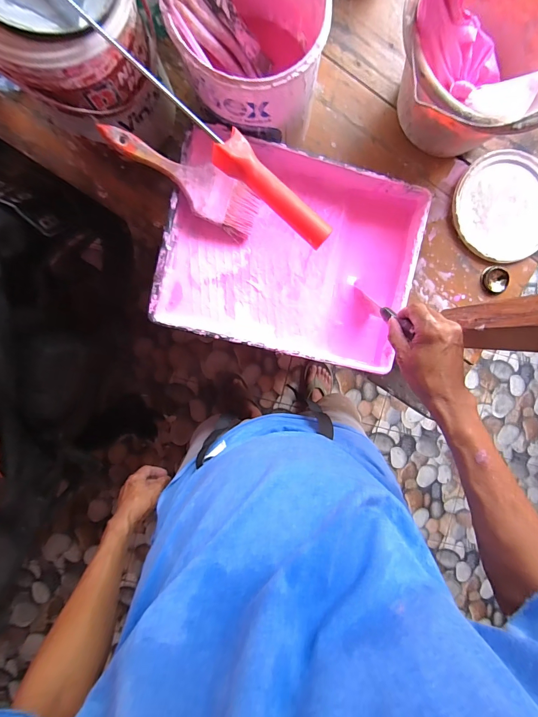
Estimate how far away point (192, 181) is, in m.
0.446
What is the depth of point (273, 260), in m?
0.476
